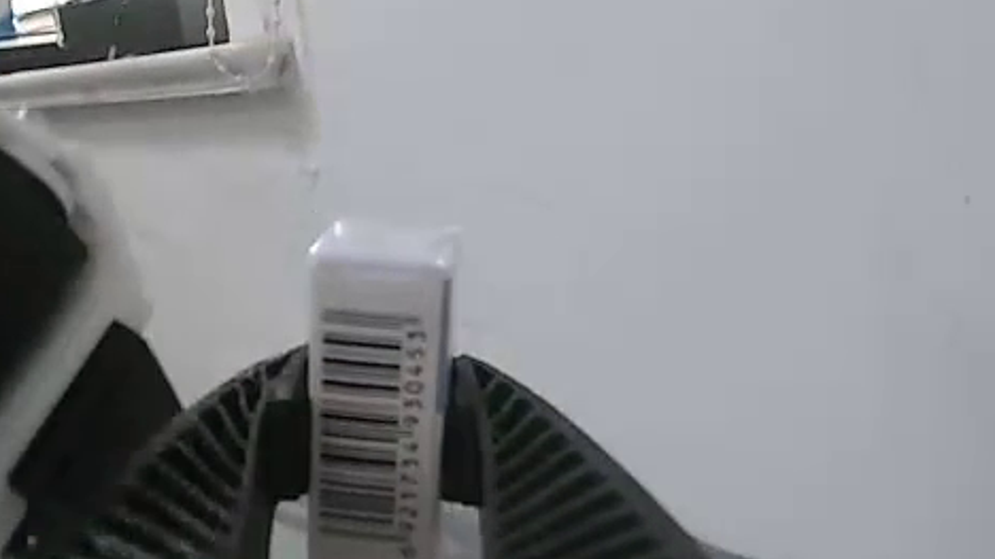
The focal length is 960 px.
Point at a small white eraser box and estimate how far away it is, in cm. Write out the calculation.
Location: (383, 285)
Edges: (310, 454), (440, 457)
Size in the image = sqrt((440 - 310)^2 + (457 - 454)^2) = 130 px
True size: about 1.7 cm
Depth = focal length * true size / size in the image = 960 * 1.7 / 130 = 12.6 cm
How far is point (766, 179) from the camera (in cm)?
42.1
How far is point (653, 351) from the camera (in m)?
0.478
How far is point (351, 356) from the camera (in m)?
0.120
